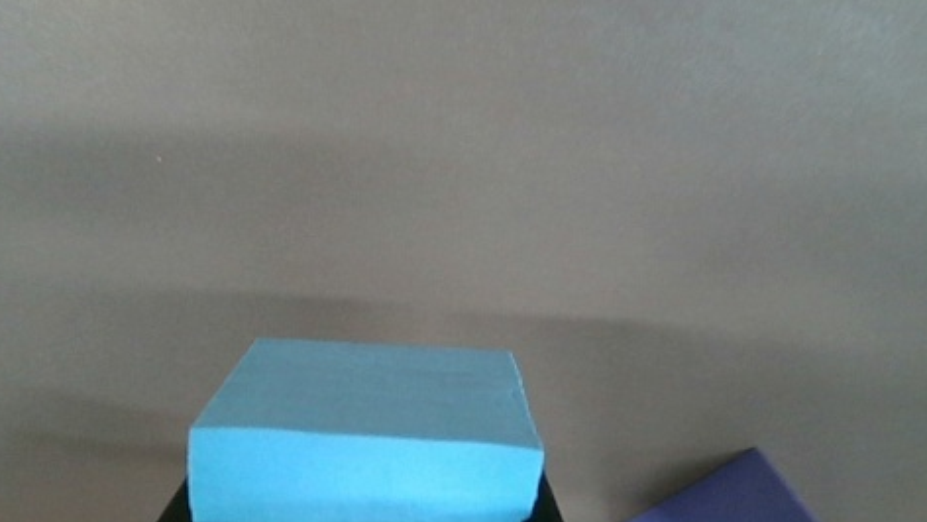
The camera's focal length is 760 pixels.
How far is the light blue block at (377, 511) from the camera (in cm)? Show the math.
Physical size ≈ 5.5 cm
Edge pixels: (192, 510), (526, 513)
Size in the image = √((526 − 192)² + (513 − 510)²) = 334 px
Depth = focal length × physical size / size in the image = 760 × 5.5 / 334 = 12.5 cm
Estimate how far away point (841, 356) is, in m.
0.253
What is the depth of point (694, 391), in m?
0.259
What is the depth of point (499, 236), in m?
0.255
